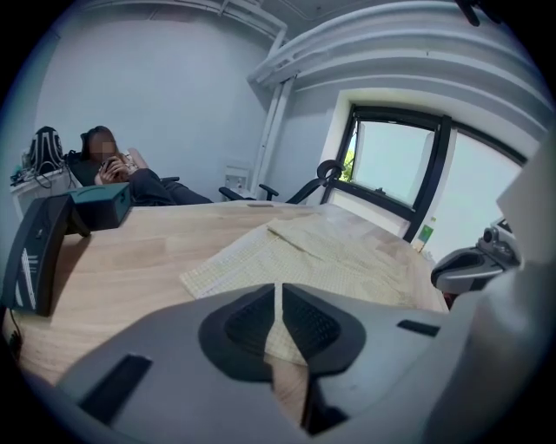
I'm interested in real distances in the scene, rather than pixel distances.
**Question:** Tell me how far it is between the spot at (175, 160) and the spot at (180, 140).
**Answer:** About 24.9 cm

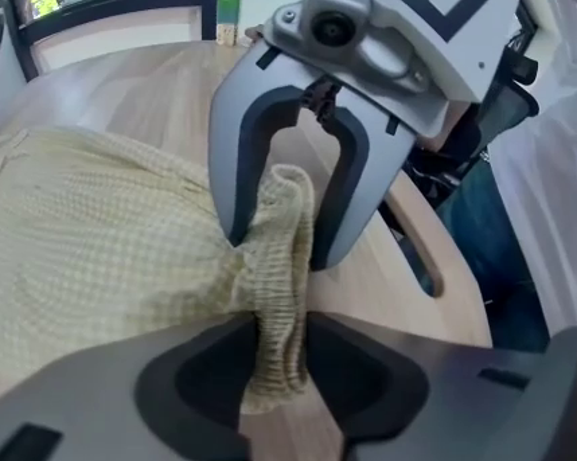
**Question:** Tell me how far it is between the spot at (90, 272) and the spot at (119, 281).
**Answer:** About 2.1 cm

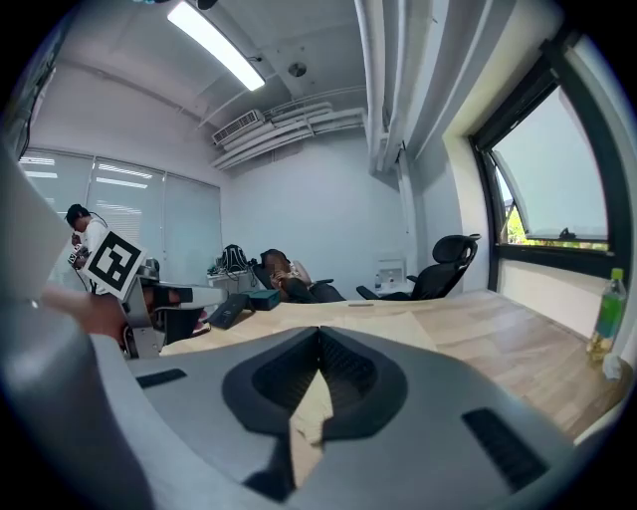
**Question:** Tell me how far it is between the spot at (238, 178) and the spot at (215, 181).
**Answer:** About 46.9 cm

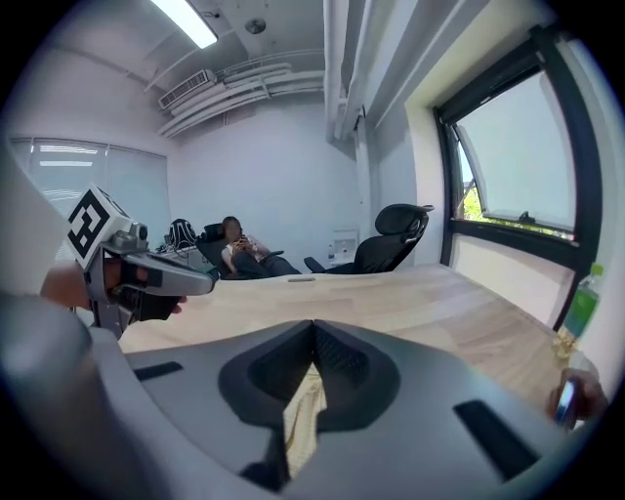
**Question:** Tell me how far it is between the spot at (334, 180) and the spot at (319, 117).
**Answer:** About 96.3 cm

